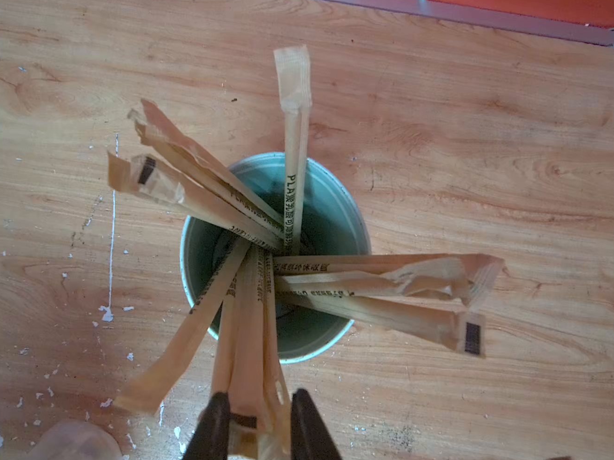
depth reading for point (205, 320) (centimeters):
14.1
more distant of point (195, 110) / point (245, 350):
point (195, 110)
point (215, 450) z distance from camera (centimeters):
6.9
point (89, 170) depth from viewpoint (centimeters):
29.7
point (606, 160) range from camera (centimeters):
40.8
depth to point (550, 437) (centimeters):
35.2
